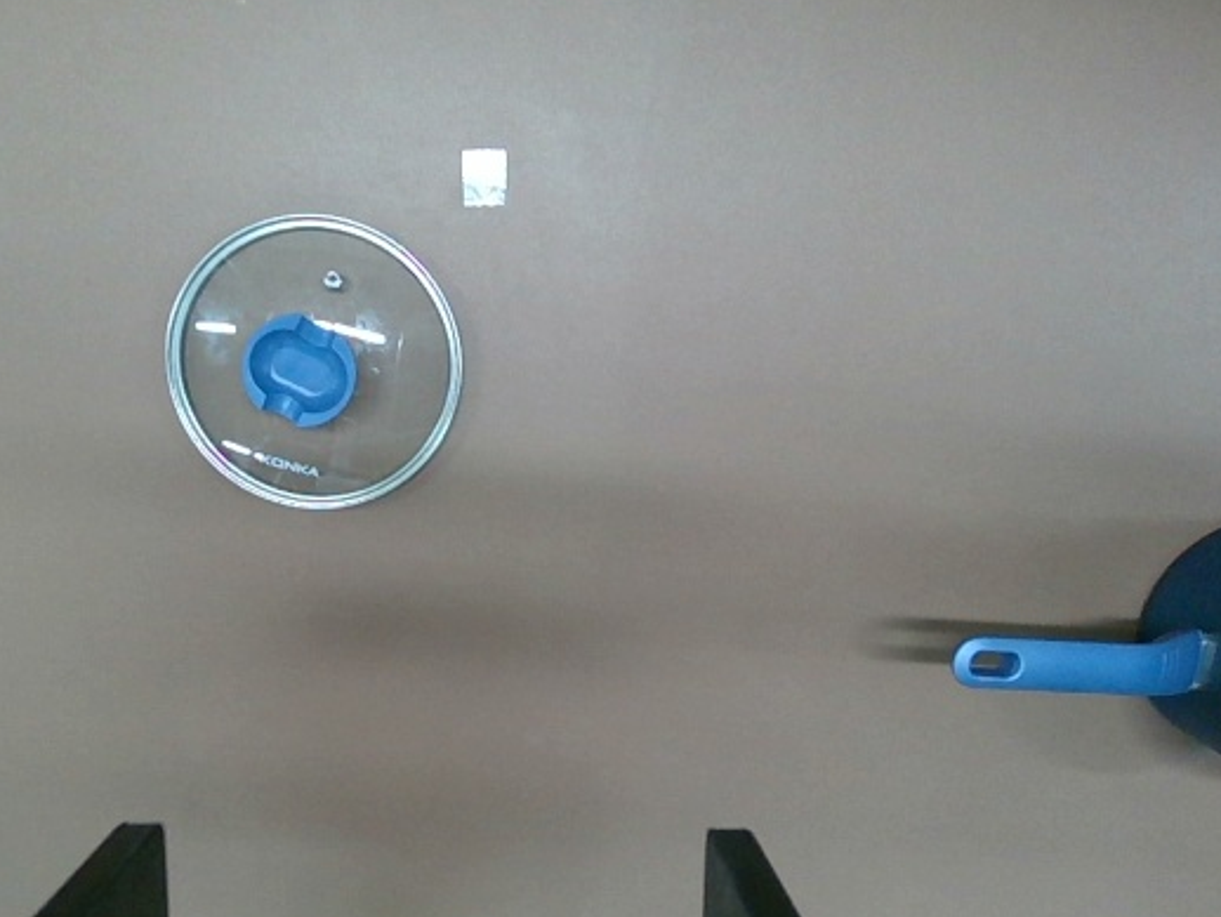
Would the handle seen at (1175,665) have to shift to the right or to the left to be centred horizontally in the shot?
left

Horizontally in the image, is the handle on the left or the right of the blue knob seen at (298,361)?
right

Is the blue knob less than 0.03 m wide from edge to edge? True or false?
False.

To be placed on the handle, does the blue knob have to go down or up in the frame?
down

